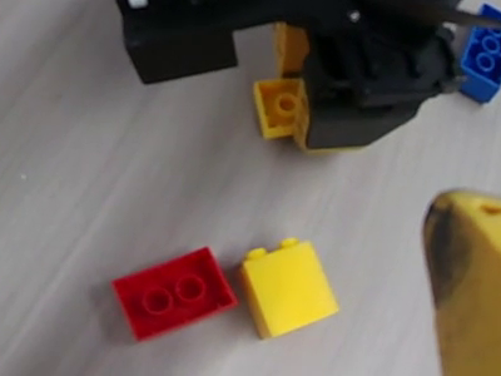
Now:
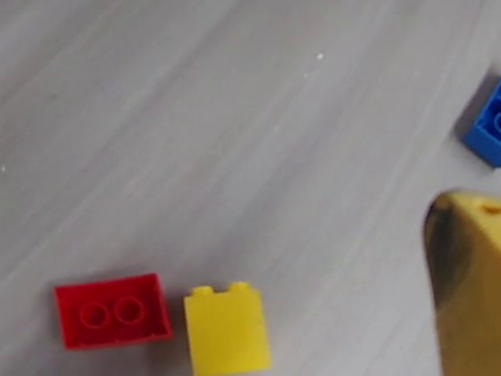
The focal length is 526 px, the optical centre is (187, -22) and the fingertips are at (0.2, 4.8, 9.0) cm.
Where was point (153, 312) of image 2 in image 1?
[214, 285]
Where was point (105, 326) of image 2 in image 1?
[170, 309]
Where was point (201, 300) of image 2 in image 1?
[258, 261]
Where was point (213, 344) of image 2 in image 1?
[279, 300]
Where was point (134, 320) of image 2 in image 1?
[197, 296]
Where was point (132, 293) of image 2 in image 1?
[189, 271]
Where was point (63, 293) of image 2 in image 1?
[121, 285]
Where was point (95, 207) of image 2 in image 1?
[127, 196]
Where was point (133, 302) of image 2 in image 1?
[192, 279]
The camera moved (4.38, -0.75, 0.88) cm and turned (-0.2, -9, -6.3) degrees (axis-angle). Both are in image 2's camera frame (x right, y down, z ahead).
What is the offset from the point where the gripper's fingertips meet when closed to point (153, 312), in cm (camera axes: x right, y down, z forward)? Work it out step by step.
Match in image 1: (214, 285)
Lens distortion: small
With the camera's turn undone = (214, 285) rotated by (0.2, 9, 6.3) degrees = (263, 293)
Disparity in x = 263 − 153 = 110 px
Pixels from centre = 263 − 187 = 76 px
Depth = (focal length × move right − pixels from centre × move ahead) ÷ disparity = (526 × 4.38 − 76 × 0.88) ÷ 110 = (2303.88 − 66.88) ÷ 110 = 2237 ÷ 110 = 20.3 cm
Right of the camera ≈ -1.6 cm
Down from the camera ≈ 15.4 cm
From the fingertips = (right, down, depth) − fingertips = (-1.6, 15.4, 20.3) − (0.2, 4.8, 9.0) = (-1.8, 10.6, 11.3) cm
If I closed now, would that point be between the fingertips? no
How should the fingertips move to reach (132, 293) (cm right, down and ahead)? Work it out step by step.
Match in image 1: (189, 271)
Lens distortion: small
With the camera's turn undone = (189, 271) rotated by (0.2, 9, 6.3) degrees = (240, 274)
Disparity in x = 240 − 132 = 108 px
Pixels from centre = 240 − 187 = 53 px
Depth = (focal length × move right − pixels from centre × move ahead) ÷ disparity = (526 × 4.38 − 53 × 0.88) ÷ 108 = (2303.88 − 46.64) ÷ 108 = 2257.24 ÷ 108 = 20.9 cm
Right of the camera ≈ -2.6 cm
Down from the camera ≈ 14.7 cm
From the fingertips = (right, down, depth) − fingertips = (-2.6, 14.7, 20.9) − (0.2, 4.8, 9.0) = (-2.8, 9.9, 11.9) cm
If I closed now, would that point be between the fingertips? no
